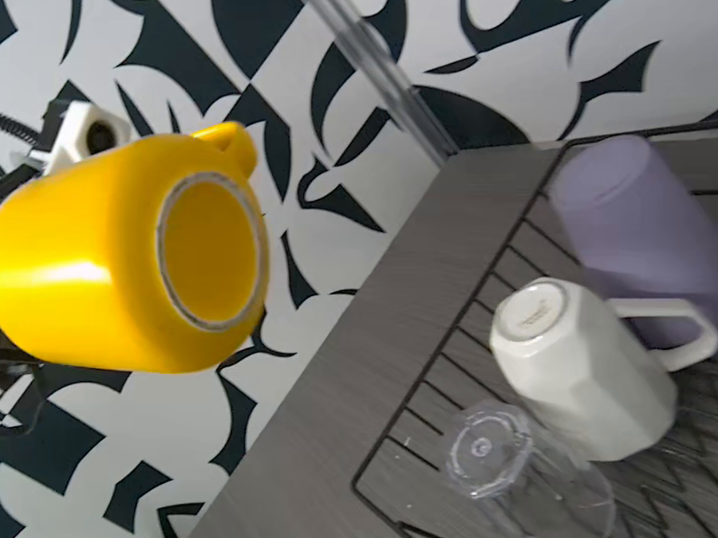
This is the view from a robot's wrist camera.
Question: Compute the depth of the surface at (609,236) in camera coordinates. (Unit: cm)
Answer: About 38 cm.

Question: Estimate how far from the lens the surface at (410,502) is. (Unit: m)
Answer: About 0.50 m.

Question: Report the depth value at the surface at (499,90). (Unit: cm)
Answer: About 72 cm.

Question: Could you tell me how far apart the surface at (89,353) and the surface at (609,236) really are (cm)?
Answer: About 32 cm.

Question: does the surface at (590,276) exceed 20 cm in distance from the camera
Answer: Yes.

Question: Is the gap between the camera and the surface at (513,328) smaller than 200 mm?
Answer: No.

